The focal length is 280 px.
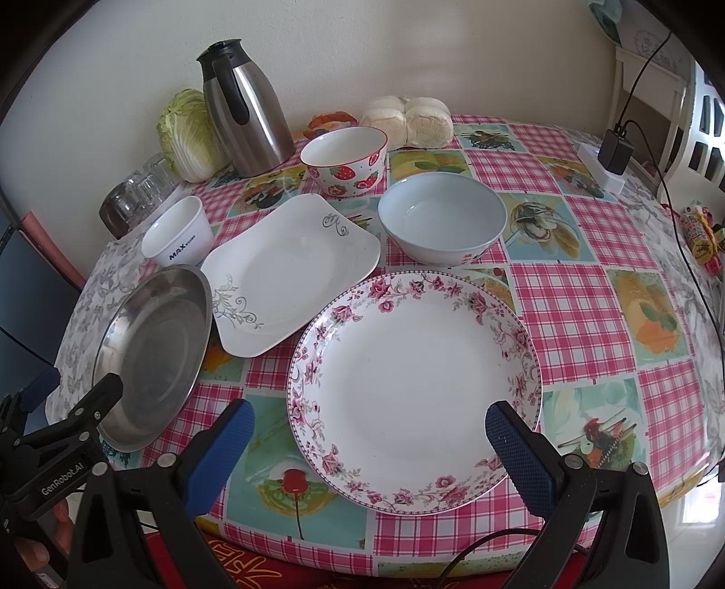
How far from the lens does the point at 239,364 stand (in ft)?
0.779

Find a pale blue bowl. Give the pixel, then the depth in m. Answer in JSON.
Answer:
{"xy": [442, 218], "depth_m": 0.249}

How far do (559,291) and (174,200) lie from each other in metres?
0.712

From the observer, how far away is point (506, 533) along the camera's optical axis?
13.2cm

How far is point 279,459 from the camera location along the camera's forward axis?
0.617 ft

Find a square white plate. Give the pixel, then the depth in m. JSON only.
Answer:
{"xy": [289, 272], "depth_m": 0.276}

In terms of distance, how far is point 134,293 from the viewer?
28.5 centimetres

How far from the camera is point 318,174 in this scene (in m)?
0.291

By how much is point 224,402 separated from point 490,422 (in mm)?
218

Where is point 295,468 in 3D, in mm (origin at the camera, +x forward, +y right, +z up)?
(183, -54, -112)

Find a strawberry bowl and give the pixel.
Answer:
(346, 159)

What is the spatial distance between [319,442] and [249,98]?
1.580 ft

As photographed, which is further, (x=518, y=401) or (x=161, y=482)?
(x=518, y=401)

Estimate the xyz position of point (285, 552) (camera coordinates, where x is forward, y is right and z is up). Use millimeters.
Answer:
(145, -61, -172)

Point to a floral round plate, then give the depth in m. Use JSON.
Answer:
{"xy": [415, 385], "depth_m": 0.200}

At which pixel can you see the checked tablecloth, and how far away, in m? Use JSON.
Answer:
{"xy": [576, 317], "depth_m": 0.205}

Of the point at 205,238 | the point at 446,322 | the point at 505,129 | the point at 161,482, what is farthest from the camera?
the point at 505,129

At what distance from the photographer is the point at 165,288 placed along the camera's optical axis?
11.74 inches

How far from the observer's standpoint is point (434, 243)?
23.6 cm

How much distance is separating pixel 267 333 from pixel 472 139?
44.6cm

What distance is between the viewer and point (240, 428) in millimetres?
89

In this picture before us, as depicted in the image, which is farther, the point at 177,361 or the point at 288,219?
the point at 288,219
